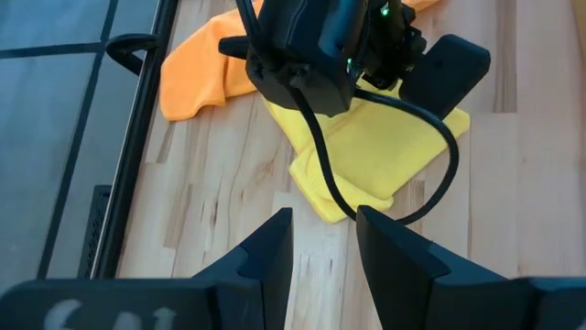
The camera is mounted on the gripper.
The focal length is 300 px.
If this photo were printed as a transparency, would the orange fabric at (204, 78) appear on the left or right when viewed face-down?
right
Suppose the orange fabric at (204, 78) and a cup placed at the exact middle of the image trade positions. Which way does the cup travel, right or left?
left
